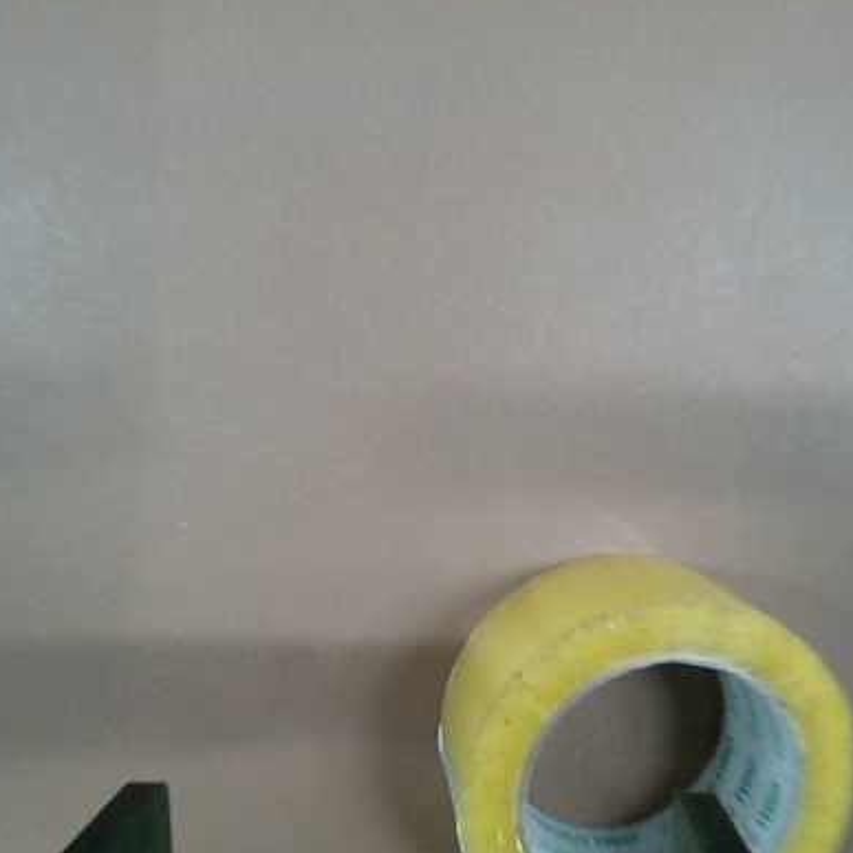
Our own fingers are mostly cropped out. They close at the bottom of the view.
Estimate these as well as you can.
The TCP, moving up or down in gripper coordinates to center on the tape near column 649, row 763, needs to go 1.1 inches down.
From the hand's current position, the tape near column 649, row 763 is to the right.
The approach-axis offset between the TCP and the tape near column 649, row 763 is 4.2 inches.
